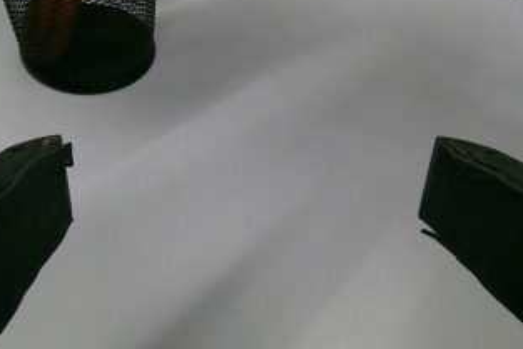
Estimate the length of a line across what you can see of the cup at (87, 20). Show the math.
True size ≈ 7.6 cm
Edges: (10, 20), (154, 20)
Size in the image = 154 - 10 = 144 px
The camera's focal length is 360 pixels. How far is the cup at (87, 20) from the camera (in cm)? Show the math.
Distance from the camera = focal length · true size / size in the image = 360 · 7.6 / 144 = 19.0 cm
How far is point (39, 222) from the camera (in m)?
0.075
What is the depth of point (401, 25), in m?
0.319
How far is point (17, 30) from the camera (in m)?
0.195
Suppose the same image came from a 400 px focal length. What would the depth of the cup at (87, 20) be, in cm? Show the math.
Distance from the camera = focal length · true size / size in the image = 400 · 7.6 / 144 = 21.1 cm
